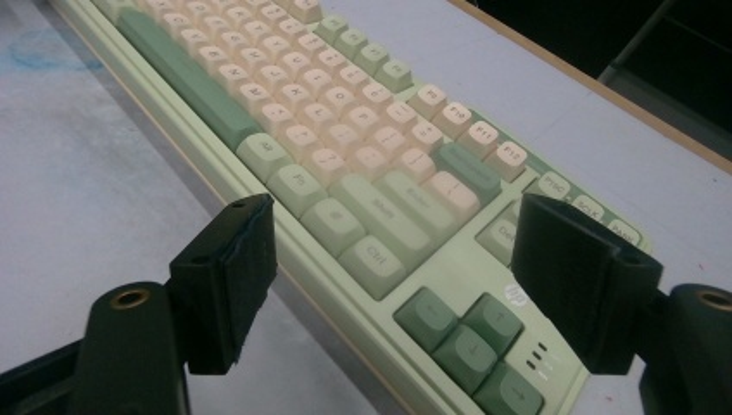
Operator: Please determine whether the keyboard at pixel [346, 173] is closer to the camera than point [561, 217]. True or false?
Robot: false
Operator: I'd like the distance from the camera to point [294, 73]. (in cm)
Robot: 21 cm
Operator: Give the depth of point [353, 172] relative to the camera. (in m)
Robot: 0.18 m
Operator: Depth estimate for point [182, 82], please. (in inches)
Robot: 7 in
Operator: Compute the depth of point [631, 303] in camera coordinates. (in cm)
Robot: 7 cm
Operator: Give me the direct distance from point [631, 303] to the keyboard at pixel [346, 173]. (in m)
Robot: 0.12 m
